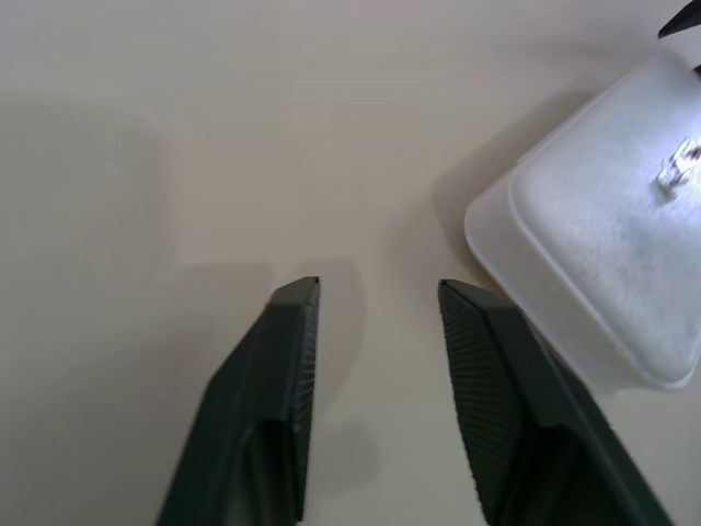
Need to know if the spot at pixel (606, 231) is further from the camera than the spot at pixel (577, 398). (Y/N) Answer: Y.
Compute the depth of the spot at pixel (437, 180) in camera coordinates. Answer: About 17.3 cm.
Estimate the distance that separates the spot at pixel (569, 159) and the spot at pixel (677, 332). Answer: About 6.7 cm.
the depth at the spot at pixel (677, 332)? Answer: About 13.9 cm.
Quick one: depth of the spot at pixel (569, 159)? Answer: About 15.0 cm.
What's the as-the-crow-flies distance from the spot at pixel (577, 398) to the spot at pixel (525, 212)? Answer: About 8.6 cm.
